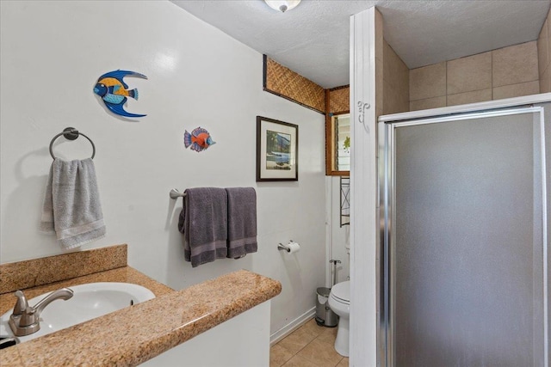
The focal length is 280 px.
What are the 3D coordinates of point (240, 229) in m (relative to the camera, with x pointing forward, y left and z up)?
(1.77, 0.22, -0.30)

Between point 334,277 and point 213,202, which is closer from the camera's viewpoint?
point 213,202

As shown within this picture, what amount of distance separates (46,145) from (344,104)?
2.40 meters

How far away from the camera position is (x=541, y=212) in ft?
3.69

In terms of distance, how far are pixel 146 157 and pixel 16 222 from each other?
1.81 feet

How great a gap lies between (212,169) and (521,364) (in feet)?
5.74

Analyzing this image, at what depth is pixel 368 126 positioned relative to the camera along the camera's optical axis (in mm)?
1529

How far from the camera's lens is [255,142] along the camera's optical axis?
6.65 ft

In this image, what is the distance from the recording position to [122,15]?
1.29 meters

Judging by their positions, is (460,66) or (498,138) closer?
(498,138)

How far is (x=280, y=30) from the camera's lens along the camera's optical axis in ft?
5.72

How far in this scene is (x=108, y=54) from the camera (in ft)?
4.09

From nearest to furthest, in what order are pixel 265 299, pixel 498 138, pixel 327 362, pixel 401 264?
1. pixel 265 299
2. pixel 498 138
3. pixel 401 264
4. pixel 327 362

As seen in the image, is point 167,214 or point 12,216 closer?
point 12,216

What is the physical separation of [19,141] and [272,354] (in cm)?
202

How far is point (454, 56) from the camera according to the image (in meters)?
2.09

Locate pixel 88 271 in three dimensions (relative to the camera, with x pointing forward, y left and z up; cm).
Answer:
(117, 79, -37)

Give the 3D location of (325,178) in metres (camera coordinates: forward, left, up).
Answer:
(2.88, -0.53, 0.05)

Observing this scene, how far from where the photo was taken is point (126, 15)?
1.30 metres

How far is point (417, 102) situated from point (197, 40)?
1.76 meters

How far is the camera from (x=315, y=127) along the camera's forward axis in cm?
271

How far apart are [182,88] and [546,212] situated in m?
1.78

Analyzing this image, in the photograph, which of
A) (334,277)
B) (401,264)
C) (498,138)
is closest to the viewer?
(498,138)
